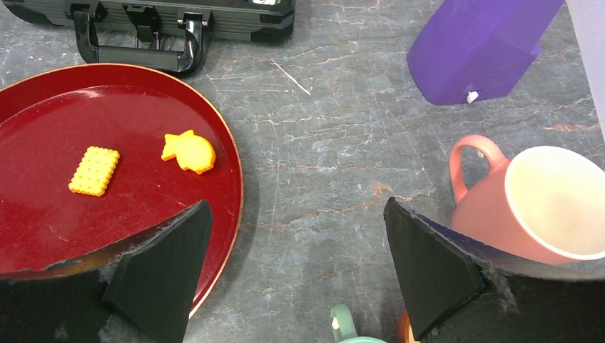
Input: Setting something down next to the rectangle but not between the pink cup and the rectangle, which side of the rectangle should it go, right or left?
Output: left
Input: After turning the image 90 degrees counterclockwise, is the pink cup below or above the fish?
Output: above
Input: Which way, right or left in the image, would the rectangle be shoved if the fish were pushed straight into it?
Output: left
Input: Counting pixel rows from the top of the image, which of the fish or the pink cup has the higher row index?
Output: the pink cup
